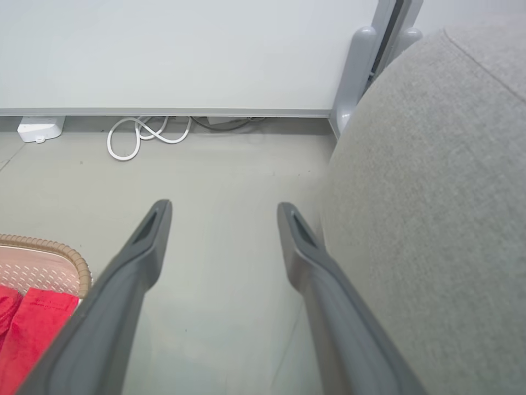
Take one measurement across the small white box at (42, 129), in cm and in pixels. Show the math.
True size ≈ 10.2 cm
Edges: (17, 130), (62, 129)
Size in the image = √((62 − 17)² + (130 − 129)²) = 45 px
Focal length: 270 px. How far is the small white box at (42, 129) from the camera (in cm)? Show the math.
Distance = focal length × true size / size in the image = 270 × 10.2 / 45 = 61.2 cm
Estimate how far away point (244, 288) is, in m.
0.409
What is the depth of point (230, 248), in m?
0.452
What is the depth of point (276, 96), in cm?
55.4
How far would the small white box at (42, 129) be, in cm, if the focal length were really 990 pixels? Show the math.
Distance = focal length × true size / size in the image = 990 × 10.2 / 45 = 224.4 cm
